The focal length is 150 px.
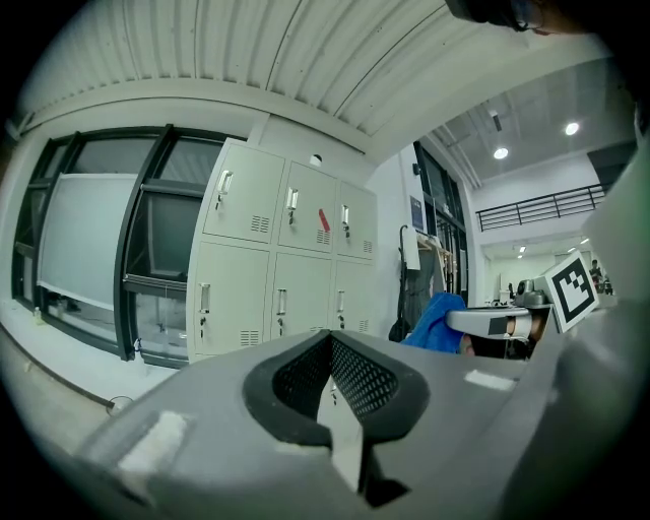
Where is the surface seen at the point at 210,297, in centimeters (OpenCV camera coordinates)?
(-40.6, 13.8, 45.8)

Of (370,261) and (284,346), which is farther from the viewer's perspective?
(370,261)

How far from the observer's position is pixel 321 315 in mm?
674

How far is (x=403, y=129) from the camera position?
117.6cm

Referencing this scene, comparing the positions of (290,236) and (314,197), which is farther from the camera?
(314,197)

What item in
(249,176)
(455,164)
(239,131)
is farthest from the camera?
(455,164)

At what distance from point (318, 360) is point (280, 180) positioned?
2.292 feet

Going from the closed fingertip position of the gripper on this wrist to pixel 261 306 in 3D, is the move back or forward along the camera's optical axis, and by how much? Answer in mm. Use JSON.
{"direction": "forward", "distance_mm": 438}

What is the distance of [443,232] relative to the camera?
281.4cm

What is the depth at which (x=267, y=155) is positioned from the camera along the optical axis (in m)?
0.592

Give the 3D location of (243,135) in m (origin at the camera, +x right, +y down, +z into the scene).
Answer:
(-0.736, -1.091, 1.048)

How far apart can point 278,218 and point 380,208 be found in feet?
4.216

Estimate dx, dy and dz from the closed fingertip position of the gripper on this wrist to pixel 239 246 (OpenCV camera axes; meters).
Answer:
(-0.330, -0.097, 0.413)

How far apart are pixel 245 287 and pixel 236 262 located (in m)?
0.099

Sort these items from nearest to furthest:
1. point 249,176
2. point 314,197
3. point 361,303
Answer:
point 249,176
point 314,197
point 361,303

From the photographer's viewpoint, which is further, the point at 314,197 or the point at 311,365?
the point at 314,197

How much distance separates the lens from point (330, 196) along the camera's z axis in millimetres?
743

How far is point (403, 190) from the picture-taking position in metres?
1.847

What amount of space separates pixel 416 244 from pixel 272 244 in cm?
135.4

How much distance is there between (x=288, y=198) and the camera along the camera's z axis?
633 mm

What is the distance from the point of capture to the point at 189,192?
0.840 meters

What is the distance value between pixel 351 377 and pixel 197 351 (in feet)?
2.089

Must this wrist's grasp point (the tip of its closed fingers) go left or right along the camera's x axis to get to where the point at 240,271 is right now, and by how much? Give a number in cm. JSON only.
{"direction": "left", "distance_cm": 32.4}

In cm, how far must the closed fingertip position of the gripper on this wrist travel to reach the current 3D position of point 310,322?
58.7

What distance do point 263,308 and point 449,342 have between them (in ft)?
1.877

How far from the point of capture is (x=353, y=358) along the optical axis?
8.0 cm

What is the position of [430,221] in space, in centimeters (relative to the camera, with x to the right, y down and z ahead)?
(181.6, -63.5, 235.0)
